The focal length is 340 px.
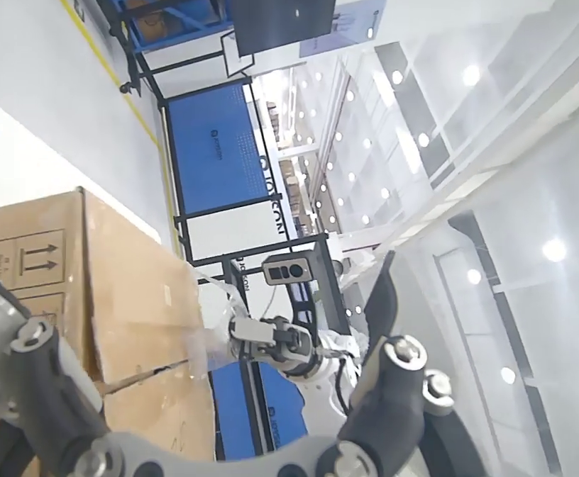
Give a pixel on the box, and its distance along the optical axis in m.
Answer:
(142, 299), 0.253 m

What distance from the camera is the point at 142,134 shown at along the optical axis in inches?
113.86

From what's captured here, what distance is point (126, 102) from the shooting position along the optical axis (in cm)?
263.6

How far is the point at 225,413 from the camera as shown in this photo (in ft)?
8.766

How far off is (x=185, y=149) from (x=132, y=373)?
3.732 meters

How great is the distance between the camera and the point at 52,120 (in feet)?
4.919

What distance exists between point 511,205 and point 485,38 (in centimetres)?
239.6

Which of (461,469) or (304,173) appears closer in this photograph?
(461,469)

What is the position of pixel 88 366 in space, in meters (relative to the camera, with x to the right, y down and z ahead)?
(-0.109, 0.071, 0.168)

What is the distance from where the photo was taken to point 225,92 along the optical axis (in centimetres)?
381.3

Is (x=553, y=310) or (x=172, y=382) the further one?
(x=553, y=310)

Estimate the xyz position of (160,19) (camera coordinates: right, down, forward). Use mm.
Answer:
(-1105, -1935, 2789)

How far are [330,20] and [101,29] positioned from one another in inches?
71.67

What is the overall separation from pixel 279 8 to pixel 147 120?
153.9 centimetres

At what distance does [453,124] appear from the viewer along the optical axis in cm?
512.8

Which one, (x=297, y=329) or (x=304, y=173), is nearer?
(x=297, y=329)

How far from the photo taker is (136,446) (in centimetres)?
5.6

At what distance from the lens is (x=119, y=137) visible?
2348 mm
